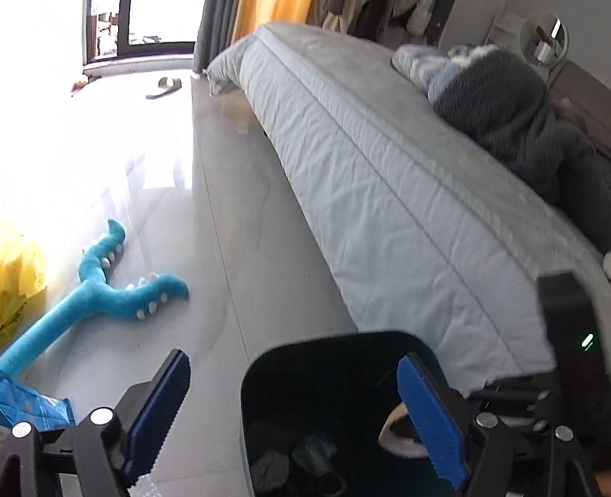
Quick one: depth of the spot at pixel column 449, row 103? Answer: About 38.8 cm from the camera.
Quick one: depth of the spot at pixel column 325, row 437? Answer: About 45.4 cm from the camera.
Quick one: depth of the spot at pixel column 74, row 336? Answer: About 46.0 cm from the camera.
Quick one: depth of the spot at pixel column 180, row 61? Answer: About 151.4 cm from the camera.
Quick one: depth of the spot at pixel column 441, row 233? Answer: About 30.3 cm from the camera.
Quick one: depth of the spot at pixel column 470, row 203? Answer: About 27.8 cm from the camera.
